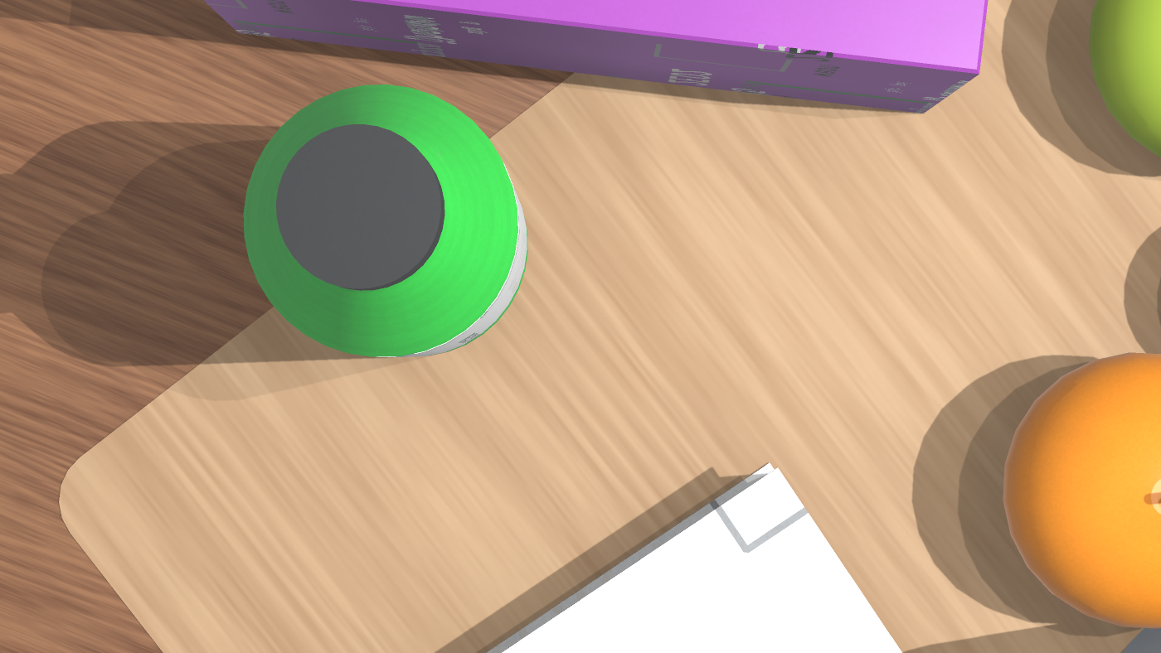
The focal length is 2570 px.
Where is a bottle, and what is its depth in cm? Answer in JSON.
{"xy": [385, 224], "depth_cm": 46.7}
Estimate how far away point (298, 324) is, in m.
0.514
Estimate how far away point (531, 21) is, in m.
0.540
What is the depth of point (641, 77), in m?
0.622
